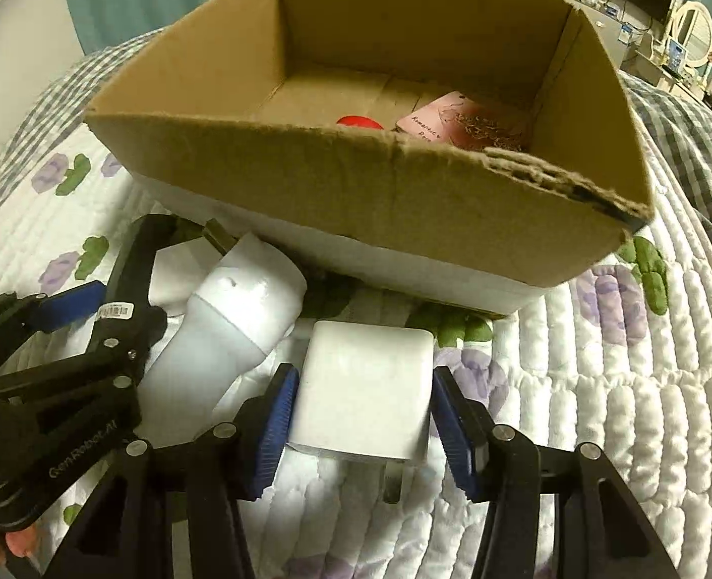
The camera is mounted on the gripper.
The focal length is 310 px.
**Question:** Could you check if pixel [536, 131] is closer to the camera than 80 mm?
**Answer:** No

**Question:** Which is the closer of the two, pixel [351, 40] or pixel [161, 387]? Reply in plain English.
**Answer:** For pixel [351, 40] versus pixel [161, 387], closer to the camera is pixel [161, 387].

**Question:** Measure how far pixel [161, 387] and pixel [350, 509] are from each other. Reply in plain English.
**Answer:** The distance from pixel [161, 387] to pixel [350, 509] is 94 mm.

